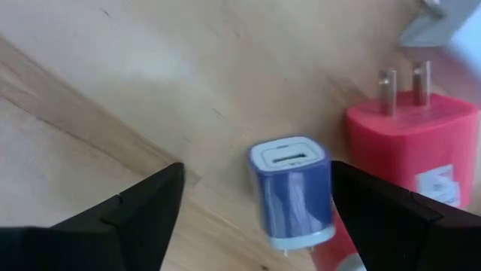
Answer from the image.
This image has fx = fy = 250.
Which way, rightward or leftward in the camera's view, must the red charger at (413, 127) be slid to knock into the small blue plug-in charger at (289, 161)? leftward
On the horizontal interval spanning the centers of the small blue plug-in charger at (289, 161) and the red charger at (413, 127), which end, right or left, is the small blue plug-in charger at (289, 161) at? left
